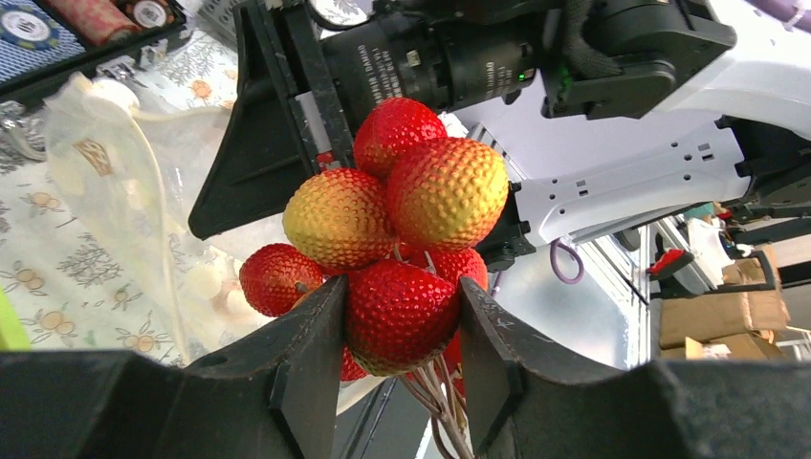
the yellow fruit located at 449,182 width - 3 centimeters.
